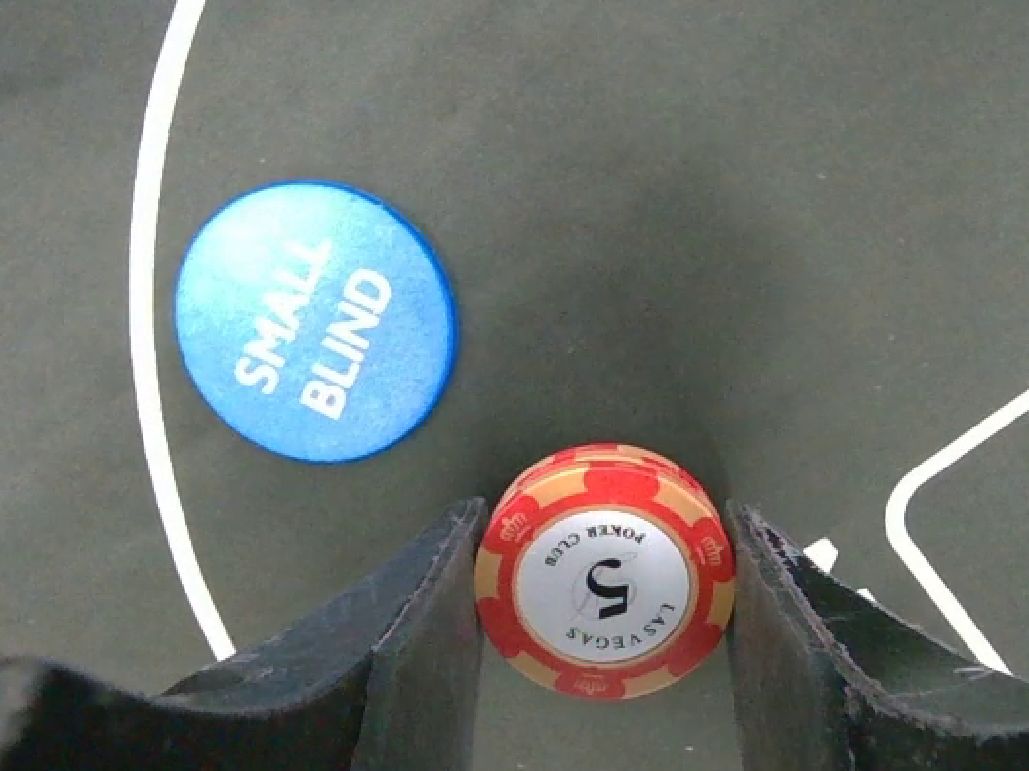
### How much is the width of the blue SMALL BLIND disc at (315,319)? Use inches. No need to be exact. Just the number.
2

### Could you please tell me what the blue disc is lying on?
A dark grey-green surface with white lines

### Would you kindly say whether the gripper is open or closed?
Closed on the red poker chips

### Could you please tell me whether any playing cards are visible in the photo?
No, there are no playing cards in view.

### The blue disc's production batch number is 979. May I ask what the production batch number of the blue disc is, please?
979

